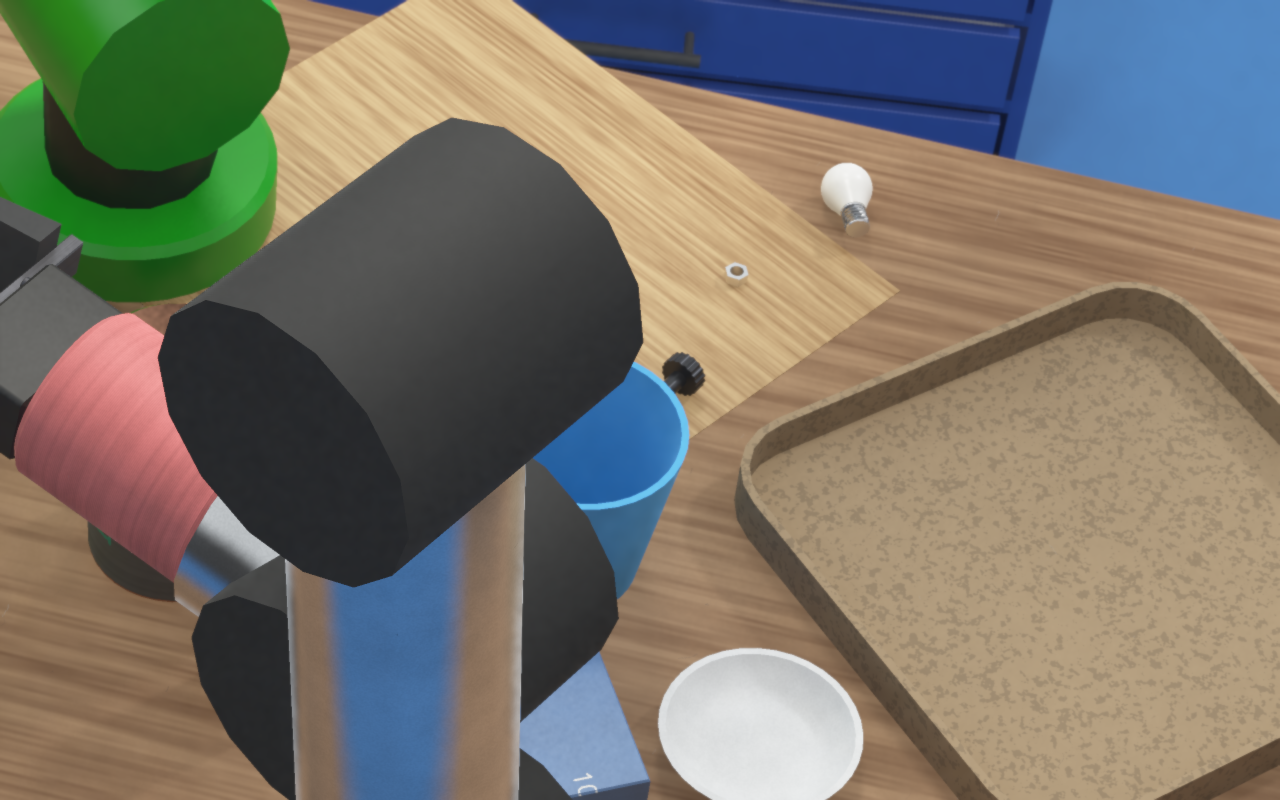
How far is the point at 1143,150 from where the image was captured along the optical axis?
3.165 metres

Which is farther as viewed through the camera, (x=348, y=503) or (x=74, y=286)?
(x=74, y=286)

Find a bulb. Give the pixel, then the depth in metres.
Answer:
(848, 196), 1.718 metres

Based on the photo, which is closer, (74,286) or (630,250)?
(74,286)

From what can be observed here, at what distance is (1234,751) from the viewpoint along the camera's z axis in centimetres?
151.4

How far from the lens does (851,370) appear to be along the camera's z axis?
1669mm

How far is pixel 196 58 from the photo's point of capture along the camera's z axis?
1568 millimetres

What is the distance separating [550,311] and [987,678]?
0.529 m

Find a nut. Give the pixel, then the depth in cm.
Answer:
[736, 270], 170.1 cm

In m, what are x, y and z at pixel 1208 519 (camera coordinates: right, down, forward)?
(0.249, 0.052, 1.626)

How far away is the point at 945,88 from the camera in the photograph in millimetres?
3007

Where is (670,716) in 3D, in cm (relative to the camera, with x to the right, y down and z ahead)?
(1.2, 12.9, 151.1)

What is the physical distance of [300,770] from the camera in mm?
1214

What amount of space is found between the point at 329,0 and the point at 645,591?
1488 mm

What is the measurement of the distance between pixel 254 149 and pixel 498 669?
56.3cm

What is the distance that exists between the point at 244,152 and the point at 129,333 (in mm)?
428

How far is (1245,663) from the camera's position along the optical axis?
5.159 feet

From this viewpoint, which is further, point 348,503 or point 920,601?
point 920,601

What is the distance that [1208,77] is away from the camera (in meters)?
3.236
